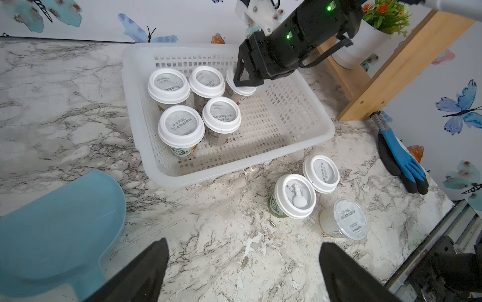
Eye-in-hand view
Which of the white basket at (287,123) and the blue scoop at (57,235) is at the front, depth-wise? blue scoop
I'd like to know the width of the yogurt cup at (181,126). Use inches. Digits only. 2.6
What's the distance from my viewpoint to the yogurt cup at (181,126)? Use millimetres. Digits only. 262
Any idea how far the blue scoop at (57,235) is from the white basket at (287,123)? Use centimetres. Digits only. 43.5
